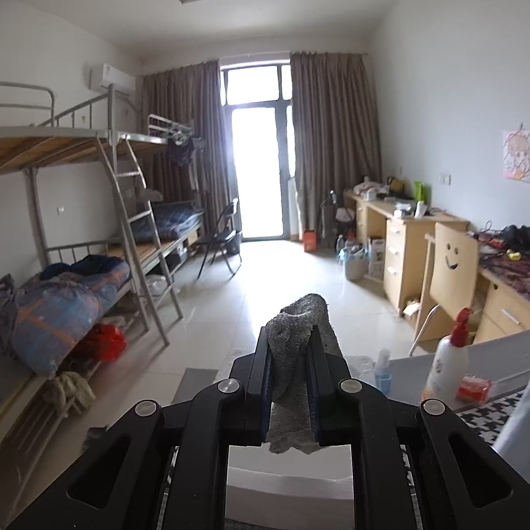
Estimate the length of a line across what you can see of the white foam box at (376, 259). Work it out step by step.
True size ≈ 38.5 cm
Opposite edges: (376, 238), (376, 278)
Apparent size = 278 - 238 = 40 px
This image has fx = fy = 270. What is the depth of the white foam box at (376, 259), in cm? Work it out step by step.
Depth = focal length × true size / apparent size = 270 × 38.5 / 40 = 259.9 cm
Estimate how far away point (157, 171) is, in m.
3.391
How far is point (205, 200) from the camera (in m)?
3.499
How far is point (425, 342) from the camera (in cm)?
155.8
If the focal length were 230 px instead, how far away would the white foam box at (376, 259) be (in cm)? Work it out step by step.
Depth = focal length × true size / apparent size = 230 × 38.5 / 40 = 221.4 cm
